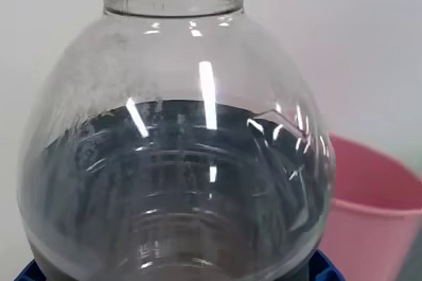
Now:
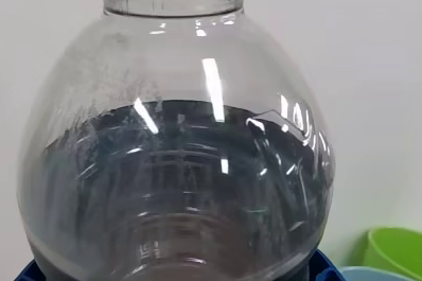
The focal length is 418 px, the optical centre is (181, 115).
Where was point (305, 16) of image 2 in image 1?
out of view
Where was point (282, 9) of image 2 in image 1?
out of view
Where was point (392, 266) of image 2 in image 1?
out of view
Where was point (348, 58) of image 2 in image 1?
out of view
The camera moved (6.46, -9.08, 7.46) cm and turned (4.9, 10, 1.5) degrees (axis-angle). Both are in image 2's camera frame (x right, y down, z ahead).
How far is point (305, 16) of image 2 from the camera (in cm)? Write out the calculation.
Same point in image 1: out of view, so can't triangulate
Depth ≈ 40.7 cm
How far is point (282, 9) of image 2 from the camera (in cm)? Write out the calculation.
Same point in image 1: out of view, so can't triangulate
Depth ≈ 39.0 cm
